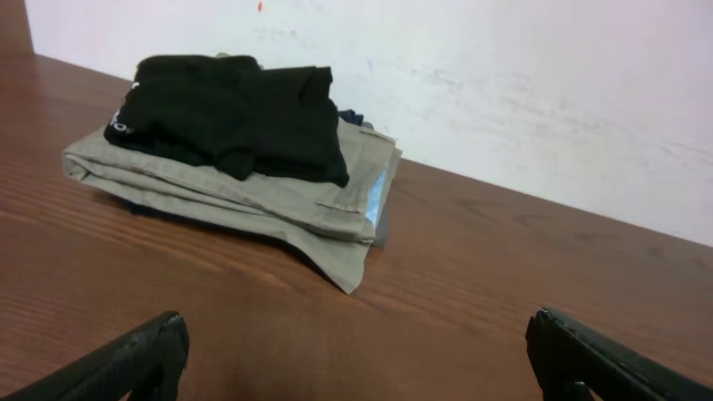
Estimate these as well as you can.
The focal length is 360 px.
Q1. what depth is the black garment at (216, 111) at
(1) 11.2cm
(2) 33.0cm
(3) 6.5cm
(4) 19.2cm
A1. (2) 33.0cm

Q2. How far should you strafe to line up with the black garment at (216, 111)?
(1) left 13.1cm
(2) right 13.1cm
A2. (1) left 13.1cm

